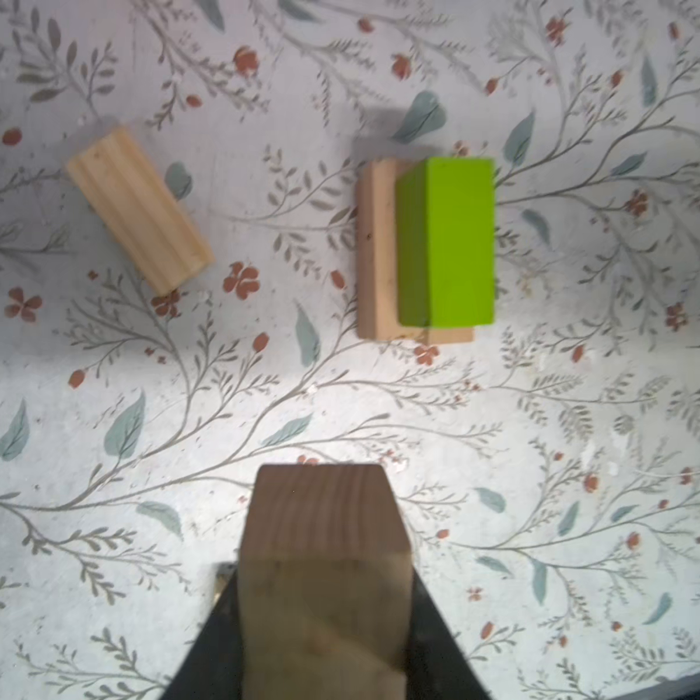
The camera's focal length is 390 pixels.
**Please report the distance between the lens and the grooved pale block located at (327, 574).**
Maybe 6.4 centimetres.

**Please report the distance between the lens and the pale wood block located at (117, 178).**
Maybe 16.2 centimetres.

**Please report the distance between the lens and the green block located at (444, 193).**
Maybe 14.9 centimetres.

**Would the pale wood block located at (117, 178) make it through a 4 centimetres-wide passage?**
Yes

